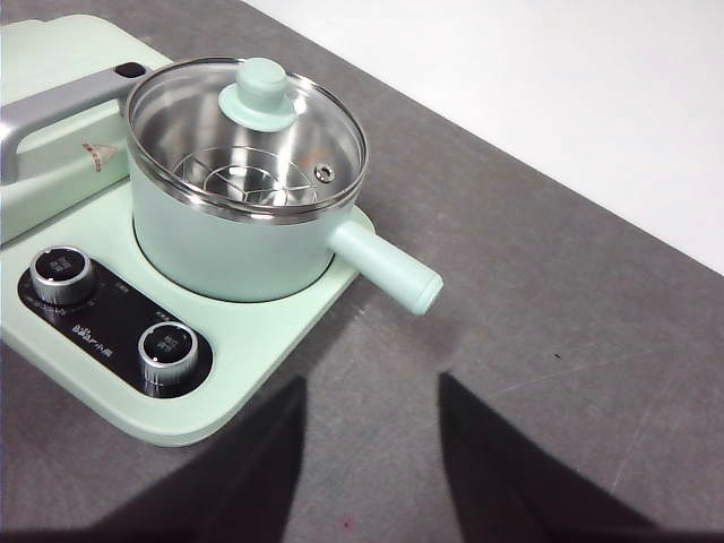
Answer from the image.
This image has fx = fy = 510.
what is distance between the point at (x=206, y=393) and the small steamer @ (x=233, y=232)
I'd say 9.9 cm.
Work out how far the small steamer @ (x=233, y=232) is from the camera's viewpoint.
It's 30.5 cm away.
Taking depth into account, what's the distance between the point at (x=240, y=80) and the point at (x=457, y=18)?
They're about 44.2 cm apart.
